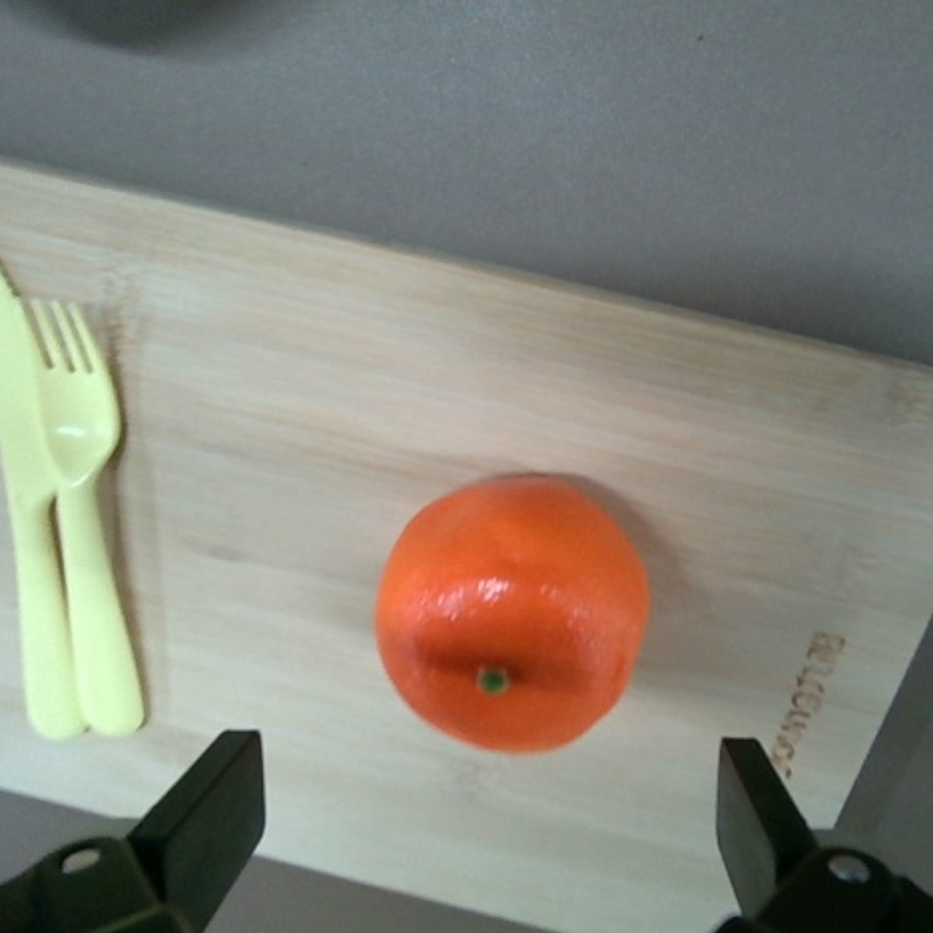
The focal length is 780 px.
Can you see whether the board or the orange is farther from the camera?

the board

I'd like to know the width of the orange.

73 mm

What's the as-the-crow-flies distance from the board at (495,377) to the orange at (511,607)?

71 mm

